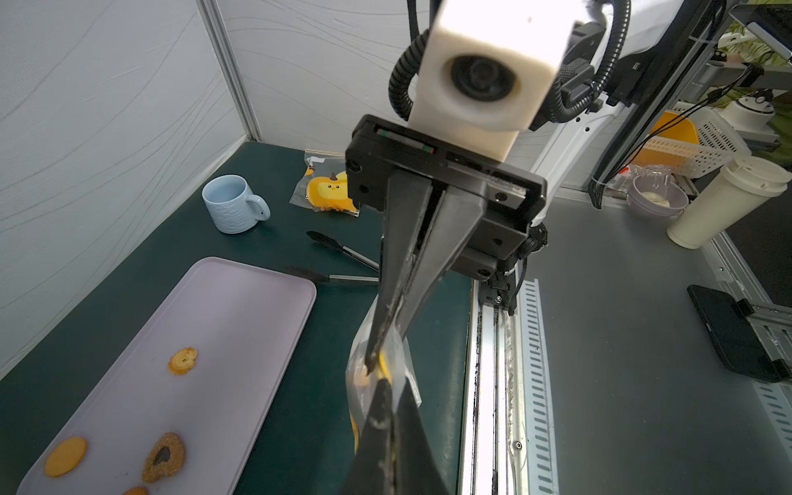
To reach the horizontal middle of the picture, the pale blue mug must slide right.
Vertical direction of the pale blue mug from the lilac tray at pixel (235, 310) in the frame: up
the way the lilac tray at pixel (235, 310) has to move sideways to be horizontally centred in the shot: right.
